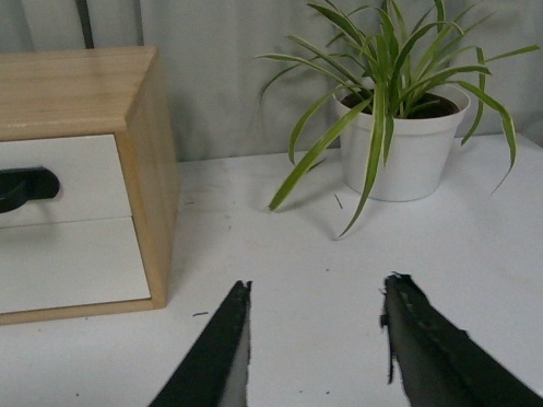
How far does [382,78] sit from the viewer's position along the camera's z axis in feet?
1.868

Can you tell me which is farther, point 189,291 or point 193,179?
point 193,179

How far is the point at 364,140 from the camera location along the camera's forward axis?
1.906 feet

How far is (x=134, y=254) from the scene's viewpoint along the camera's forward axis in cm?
41.1

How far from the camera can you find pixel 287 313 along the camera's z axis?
45.2cm

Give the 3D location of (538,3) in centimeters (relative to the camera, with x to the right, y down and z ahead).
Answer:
(39.6, -29.7, 64.0)

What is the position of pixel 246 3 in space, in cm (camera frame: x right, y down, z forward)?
(-3.5, -27.7, 59.3)

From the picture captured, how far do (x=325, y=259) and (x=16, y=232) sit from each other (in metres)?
0.324

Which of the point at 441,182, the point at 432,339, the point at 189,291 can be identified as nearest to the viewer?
the point at 432,339

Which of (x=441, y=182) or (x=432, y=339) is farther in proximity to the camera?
(x=441, y=182)

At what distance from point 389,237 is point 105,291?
0.340 meters

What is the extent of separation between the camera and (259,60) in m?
0.643

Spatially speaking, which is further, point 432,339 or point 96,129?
point 96,129

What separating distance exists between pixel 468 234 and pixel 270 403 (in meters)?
0.336

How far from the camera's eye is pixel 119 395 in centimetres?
37.5

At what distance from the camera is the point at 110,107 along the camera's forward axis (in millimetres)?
357

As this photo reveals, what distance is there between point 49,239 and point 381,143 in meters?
0.368

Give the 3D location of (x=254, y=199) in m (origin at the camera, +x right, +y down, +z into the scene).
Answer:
(-0.026, -0.006, 0.631)

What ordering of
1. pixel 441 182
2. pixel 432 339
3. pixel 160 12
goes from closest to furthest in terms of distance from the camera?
1. pixel 432 339
2. pixel 160 12
3. pixel 441 182

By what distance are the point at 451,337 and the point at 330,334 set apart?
0.366 meters

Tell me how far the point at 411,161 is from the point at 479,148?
0.250 m

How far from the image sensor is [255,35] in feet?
2.036

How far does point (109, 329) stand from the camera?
1.418 feet
